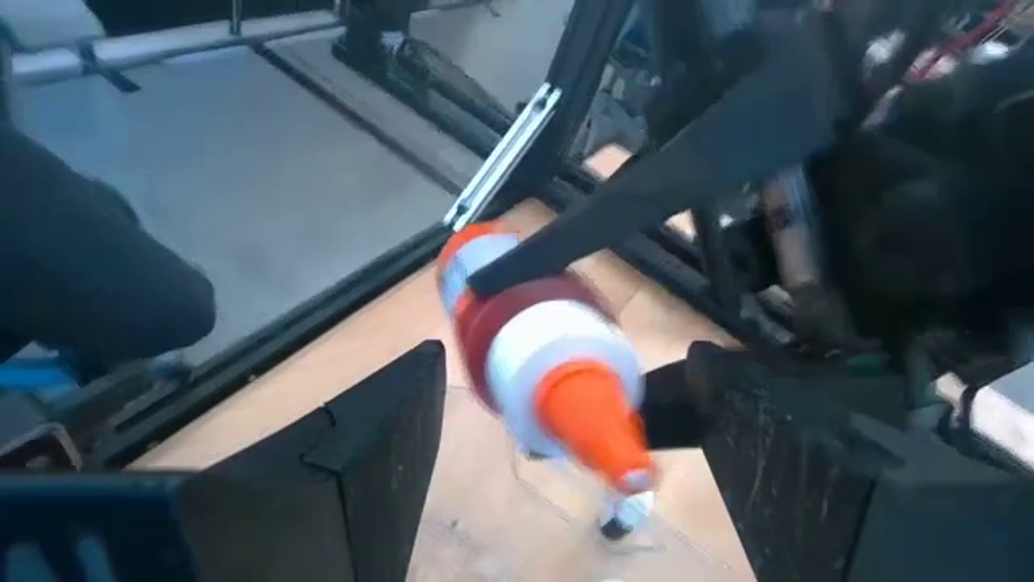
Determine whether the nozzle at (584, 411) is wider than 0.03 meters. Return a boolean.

False

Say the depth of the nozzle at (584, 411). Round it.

3 inches

